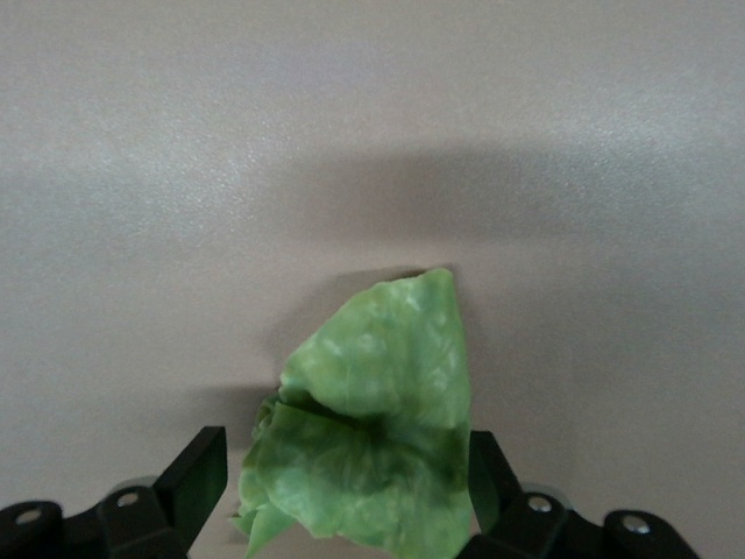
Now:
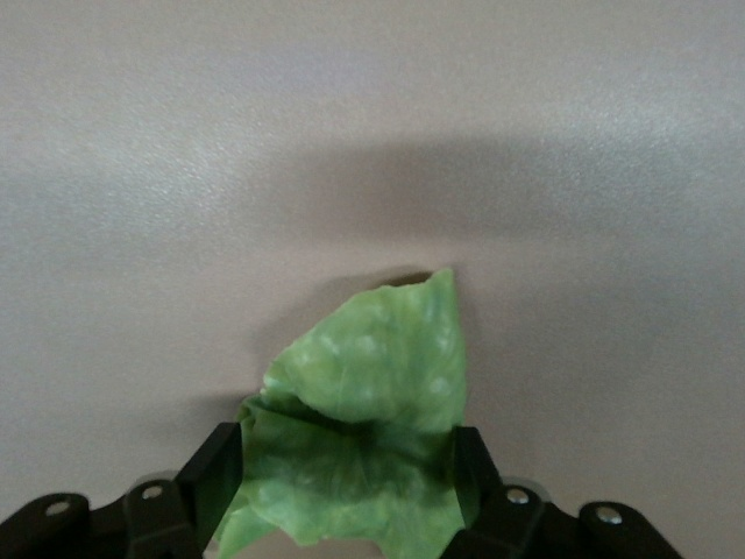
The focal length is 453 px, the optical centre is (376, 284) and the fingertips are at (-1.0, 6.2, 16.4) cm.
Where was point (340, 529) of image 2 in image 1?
[353, 525]
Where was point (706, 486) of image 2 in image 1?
[702, 482]
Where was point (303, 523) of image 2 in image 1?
[317, 514]
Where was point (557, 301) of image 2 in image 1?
[562, 305]
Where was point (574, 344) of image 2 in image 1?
[578, 346]
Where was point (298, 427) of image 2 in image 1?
[313, 420]
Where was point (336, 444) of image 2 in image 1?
[348, 437]
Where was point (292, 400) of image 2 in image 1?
[306, 396]
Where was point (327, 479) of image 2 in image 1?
[339, 468]
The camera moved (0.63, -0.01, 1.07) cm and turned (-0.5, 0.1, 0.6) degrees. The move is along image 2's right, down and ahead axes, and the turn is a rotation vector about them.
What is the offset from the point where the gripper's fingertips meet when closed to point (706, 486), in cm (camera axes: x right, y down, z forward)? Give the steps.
In image 1: (702, 482)
Lens distortion: small
Without the rotation = (702, 482) rotated by (0.5, -0.1, -0.6) degrees = (702, 474)
Shift in y = 474 - 486 = -12 px
Pixels from centre = 474 - 284 = 190 px
Depth = (focal length × move down - pixels from centre × move ahead) / shift = (453 × (-0.01) - 190 × 1.07) / (-12) = (-4.53 - 203.3) / (-12) = -207.83 / (-12) = 17.3 cm
Right of the camera = (x - centre x) × depth / focal length = (706 - 376) × 17.3 / 453 = 12.6 cm
Down from the camera = (y - centre y) × depth / focal length = (486 - 284) × 17.3 / 453 = 7.7 cm
From the fingertips = (right, down, depth) - fingertips = (12.6, 7.7, 17.3) - (-1.0, 6.2, 16.4) = (13.6, 1.5, 0.9) cm
Between the fingers? no
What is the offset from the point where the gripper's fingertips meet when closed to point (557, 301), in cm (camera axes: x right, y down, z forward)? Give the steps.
In image 1: (562, 305)
Lens distortion: small
Without the rotation = (562, 305) rotated by (0.5, -0.1, -0.6) degrees = (561, 299)
Shift in x = 561 - 557 = 4 px, too small to triangulate
Estimated depth ≈ 15.8 cm
Right of the camera = (x - centre x) × depth / focal length = (557 - 376) × 15.8 / 453 = 6.3 cm
Down from the camera = (y - centre y) × depth / focal length = (301 - 284) × 15.8 / 453 = 0.6 cm
From the fingertips = (right, down, depth) - fingertips = (6.3, 0.6, 15.8) - (-1.0, 6.2, 16.4) = (7.3, -5.6, -0.6) cm
Between the fingers? no
